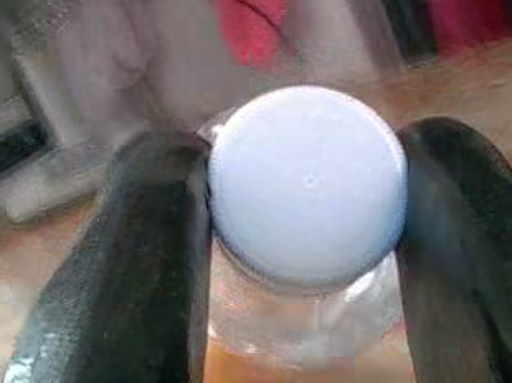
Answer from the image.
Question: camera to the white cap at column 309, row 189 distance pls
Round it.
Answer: 0.09 m

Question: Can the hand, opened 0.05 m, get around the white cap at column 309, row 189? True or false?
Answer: true

